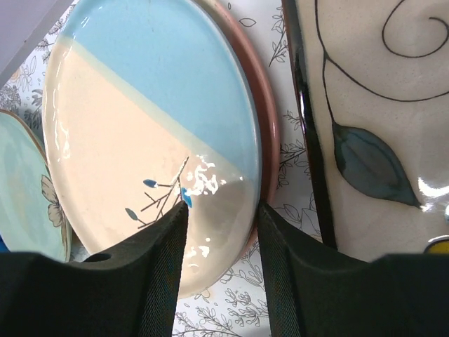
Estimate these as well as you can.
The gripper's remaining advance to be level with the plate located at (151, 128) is 5.8 cm.
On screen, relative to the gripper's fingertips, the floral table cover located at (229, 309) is lower.
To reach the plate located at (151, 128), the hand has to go left.
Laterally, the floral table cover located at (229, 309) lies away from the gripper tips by 0.5 cm right.
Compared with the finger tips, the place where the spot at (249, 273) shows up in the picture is lower.
